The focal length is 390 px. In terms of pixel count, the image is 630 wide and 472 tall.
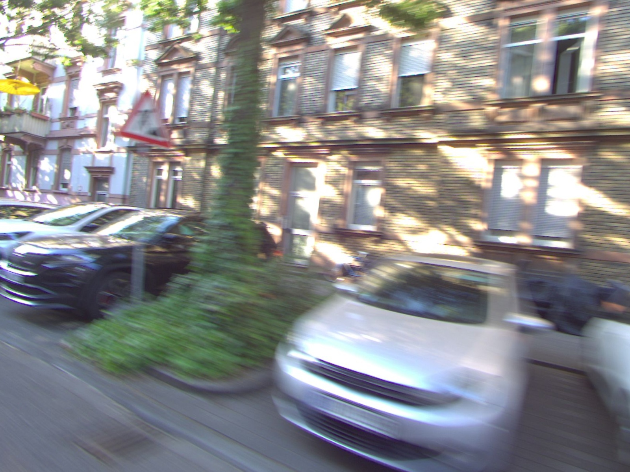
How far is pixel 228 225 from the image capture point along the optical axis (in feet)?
15.6

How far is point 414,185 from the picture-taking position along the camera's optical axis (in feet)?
35.5

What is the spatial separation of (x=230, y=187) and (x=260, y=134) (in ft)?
2.46

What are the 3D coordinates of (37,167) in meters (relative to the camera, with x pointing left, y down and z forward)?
(15.39, -3.65, 22.77)

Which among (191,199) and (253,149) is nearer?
(253,149)

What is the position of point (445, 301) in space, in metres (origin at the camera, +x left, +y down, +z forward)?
(-1.82, 0.87, 5.27)

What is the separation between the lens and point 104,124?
19506 millimetres

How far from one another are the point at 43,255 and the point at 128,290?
1.11 meters

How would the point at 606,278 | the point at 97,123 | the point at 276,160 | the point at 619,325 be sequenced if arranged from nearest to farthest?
the point at 619,325 < the point at 606,278 < the point at 276,160 < the point at 97,123

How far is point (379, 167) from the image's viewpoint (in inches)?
458

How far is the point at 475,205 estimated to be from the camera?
9.76 meters

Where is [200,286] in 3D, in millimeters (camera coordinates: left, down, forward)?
(1406, 606, 4890)

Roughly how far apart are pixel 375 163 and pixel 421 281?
7728 millimetres

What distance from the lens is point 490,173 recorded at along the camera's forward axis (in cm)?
966

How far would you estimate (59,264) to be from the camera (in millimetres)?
4917

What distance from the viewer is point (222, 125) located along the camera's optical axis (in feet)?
15.8

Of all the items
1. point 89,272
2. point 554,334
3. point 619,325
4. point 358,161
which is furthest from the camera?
point 358,161

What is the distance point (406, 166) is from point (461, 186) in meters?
1.72

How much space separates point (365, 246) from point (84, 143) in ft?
51.9

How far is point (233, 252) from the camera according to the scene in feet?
15.6

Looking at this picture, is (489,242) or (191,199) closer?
(489,242)

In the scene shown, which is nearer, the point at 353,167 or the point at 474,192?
the point at 474,192

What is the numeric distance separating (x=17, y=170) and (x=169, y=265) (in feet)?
77.9
